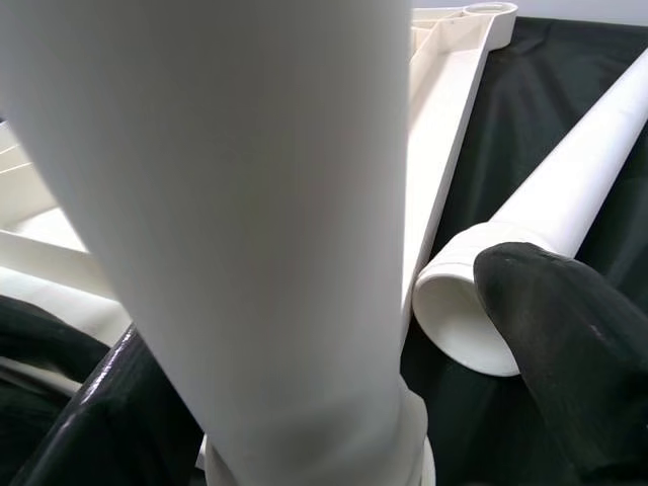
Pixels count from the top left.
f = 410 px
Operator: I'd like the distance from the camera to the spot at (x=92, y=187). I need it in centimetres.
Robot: 5.5 centimetres
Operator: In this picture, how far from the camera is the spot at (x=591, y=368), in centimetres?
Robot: 6.1 centimetres
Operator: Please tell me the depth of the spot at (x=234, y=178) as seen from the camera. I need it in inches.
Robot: 2.0 inches
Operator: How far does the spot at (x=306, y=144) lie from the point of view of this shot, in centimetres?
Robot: 5.2 centimetres
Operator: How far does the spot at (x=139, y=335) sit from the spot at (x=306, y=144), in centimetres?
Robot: 4.4 centimetres
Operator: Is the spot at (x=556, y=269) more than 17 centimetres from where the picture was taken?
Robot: no
